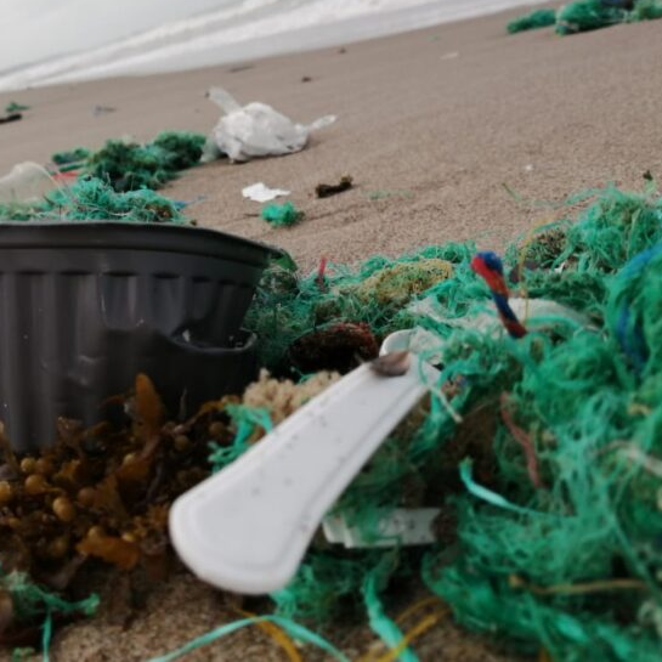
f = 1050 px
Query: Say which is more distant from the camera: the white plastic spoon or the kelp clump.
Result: The kelp clump
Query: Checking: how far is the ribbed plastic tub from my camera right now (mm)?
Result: 304mm
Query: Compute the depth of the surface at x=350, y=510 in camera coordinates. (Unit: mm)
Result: 255mm
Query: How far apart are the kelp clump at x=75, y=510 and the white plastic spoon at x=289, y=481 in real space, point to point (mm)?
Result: 83mm
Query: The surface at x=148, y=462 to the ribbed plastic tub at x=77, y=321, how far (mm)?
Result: 46mm
